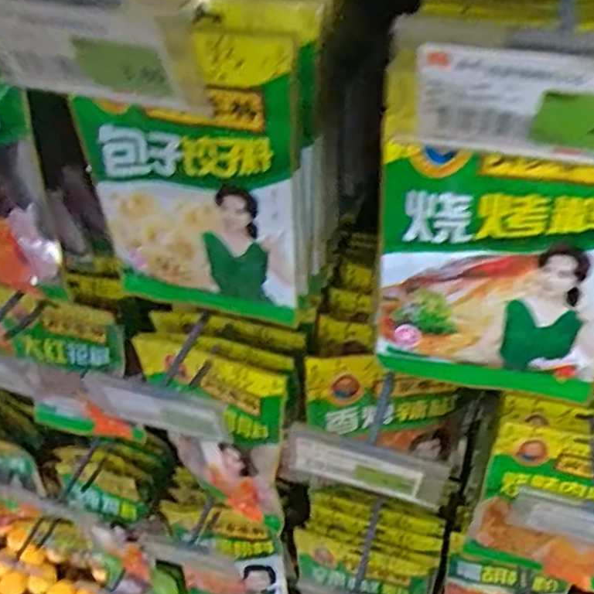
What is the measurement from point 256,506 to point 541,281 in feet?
1.16

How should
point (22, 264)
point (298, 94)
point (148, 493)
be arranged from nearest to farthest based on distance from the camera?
point (298, 94), point (22, 264), point (148, 493)

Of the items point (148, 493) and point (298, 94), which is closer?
point (298, 94)

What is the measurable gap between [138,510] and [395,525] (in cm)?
29.3

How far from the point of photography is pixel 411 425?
1.730ft

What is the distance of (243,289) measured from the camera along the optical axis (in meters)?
0.38

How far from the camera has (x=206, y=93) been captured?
28.2 cm

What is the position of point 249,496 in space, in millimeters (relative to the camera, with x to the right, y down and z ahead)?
(-42, 179, 544)

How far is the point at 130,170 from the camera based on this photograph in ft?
1.11

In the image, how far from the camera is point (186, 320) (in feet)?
1.65

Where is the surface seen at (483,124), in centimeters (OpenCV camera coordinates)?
(6.4, -5.9, 20.5)

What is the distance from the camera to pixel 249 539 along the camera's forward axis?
661 mm

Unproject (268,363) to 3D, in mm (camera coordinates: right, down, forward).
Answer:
(-21, 51, 466)

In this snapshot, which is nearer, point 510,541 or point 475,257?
point 475,257

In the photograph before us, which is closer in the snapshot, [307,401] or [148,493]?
[307,401]

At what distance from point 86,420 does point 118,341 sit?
134 millimetres

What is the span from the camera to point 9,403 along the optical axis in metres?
0.75

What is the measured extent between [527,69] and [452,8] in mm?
163

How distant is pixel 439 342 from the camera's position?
332 millimetres

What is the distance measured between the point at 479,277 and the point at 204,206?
151mm

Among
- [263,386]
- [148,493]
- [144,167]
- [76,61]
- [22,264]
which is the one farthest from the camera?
[148,493]

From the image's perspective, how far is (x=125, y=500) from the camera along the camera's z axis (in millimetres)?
694
